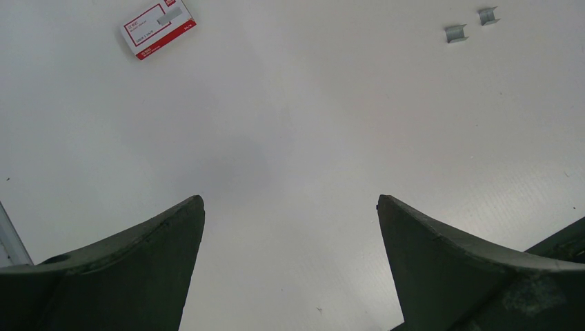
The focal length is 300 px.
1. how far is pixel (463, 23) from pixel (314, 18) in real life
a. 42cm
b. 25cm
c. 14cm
c
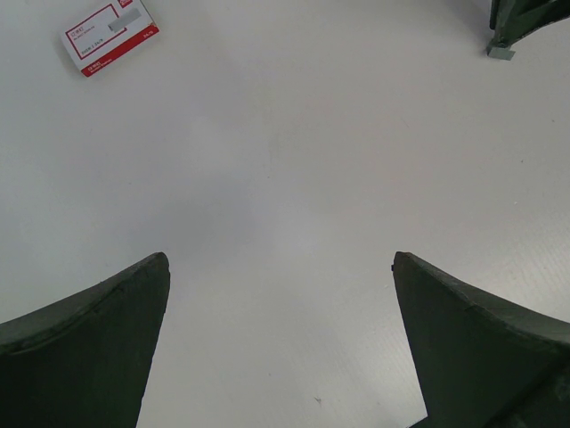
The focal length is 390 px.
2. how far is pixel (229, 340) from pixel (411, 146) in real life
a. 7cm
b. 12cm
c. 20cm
c
